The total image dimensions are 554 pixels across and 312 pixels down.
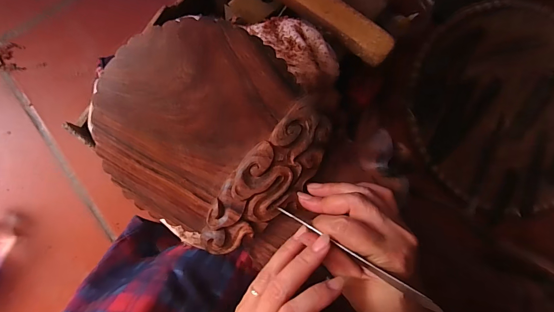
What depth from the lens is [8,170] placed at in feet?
1.590

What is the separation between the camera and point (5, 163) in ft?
1.592

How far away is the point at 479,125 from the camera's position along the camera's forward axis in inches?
21.82

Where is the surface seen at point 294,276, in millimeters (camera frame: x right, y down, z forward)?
(12, 85, 227)

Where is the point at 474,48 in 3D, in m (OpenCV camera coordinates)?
(0.332, -0.180, 0.558)

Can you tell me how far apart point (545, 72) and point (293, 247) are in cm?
57.8

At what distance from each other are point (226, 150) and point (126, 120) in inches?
3.36

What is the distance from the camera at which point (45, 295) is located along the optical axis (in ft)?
1.520

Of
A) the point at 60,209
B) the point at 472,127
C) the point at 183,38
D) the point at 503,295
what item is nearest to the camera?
the point at 183,38

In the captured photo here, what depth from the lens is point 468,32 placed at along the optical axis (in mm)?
549

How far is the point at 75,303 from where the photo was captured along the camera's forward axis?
341mm

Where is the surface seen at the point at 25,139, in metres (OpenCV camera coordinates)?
(-0.389, -0.024, 0.491)

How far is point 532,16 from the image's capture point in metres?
0.556

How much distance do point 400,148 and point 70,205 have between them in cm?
47.4

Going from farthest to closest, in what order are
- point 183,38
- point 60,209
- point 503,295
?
1. point 60,209
2. point 503,295
3. point 183,38

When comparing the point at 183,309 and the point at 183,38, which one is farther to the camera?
the point at 183,309

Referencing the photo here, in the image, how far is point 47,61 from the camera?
0.510 meters

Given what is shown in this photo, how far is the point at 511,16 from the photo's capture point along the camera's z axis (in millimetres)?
556

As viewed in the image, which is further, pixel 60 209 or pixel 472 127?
pixel 472 127

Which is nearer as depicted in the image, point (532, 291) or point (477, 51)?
point (532, 291)

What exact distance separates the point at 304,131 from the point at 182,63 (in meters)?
0.112

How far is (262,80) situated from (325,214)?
0.119 meters

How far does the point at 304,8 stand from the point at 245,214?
26.0cm
